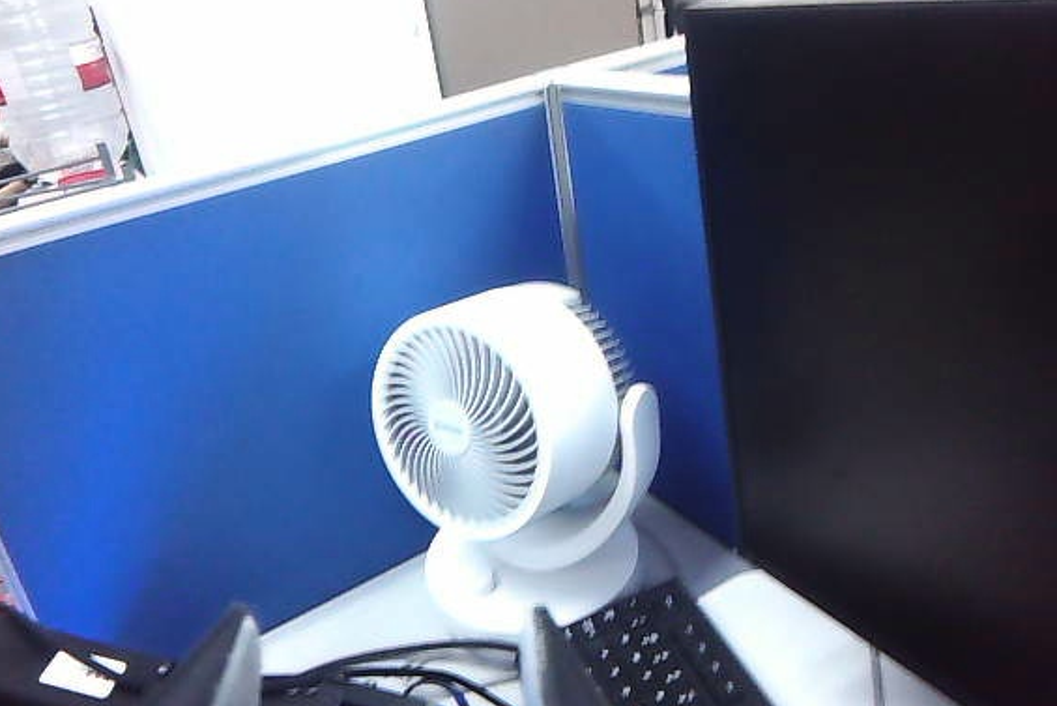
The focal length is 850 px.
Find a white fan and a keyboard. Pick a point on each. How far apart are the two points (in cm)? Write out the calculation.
White fan: pixel (515, 427), depth ≈ 64.4 cm
Keyboard: pixel (651, 652), depth ≈ 63.5 cm
Offset across the image ≈ 19.3 cm
Depth offset = 64.4 - 63.5 = 0.9 cm
Distance = √(offset across the image² + depth offset²) = √(19.3² + 0.9²) = 19.3 cm
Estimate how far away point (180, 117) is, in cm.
155.3
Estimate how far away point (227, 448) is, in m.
0.725
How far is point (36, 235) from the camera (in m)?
0.615
